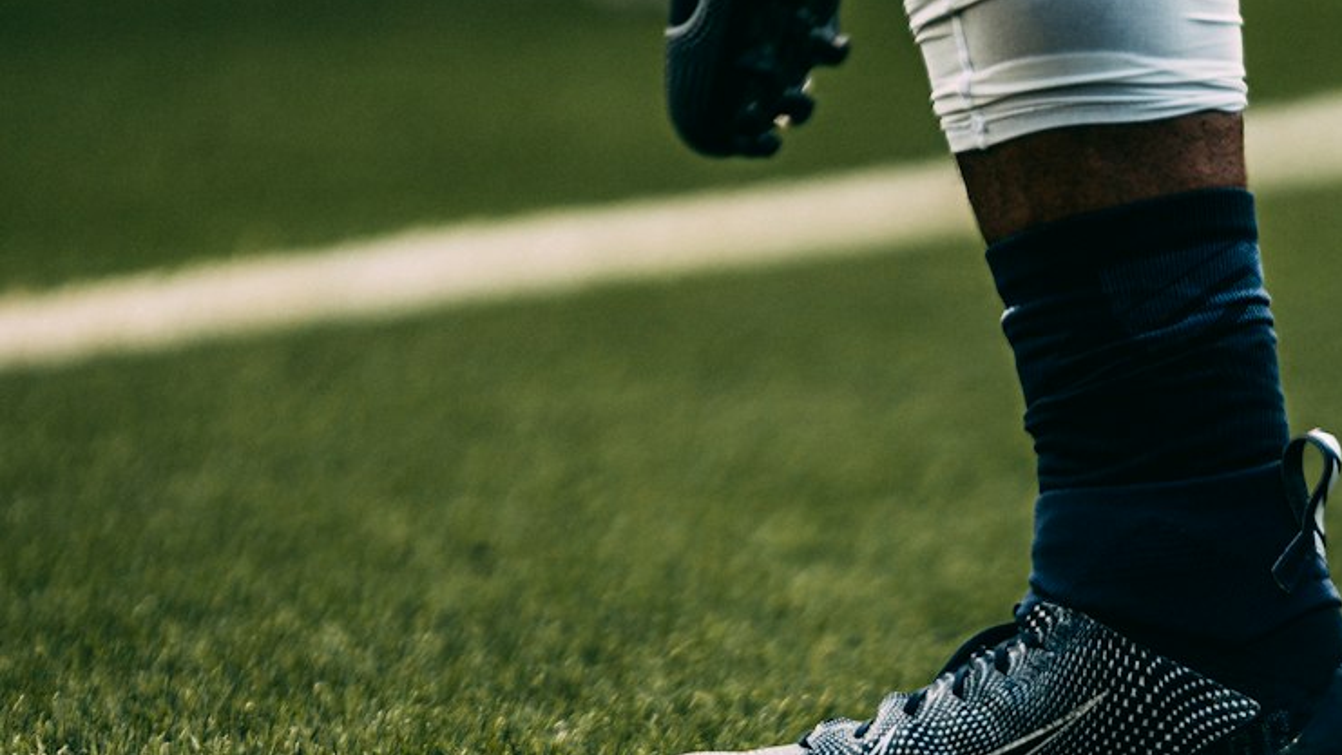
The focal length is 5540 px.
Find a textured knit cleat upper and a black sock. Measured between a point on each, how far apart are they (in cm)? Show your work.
Textured knit cleat upper: at (1076, 741), depth ≈ 224.9 cm
Black sock: at (1163, 435), depth ≈ 223.2 cm
Difference across the image ≈ 12.9 cm
Depth difference = 224.9 - 223.2 = 1.7 cm
Distance = √(difference across the image² + depth difference²) = √(12.9² + 1.7²) = 13.0 cm
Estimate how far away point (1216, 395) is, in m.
2.23
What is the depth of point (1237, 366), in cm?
223.3
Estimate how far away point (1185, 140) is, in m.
2.22
